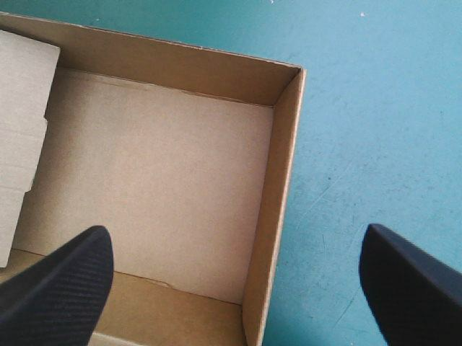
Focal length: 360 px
- gripper to the cover at 17,122 move?? left right up down fwd back
[meters]
= left: 0.162, up: 0.001, forward: 0.158
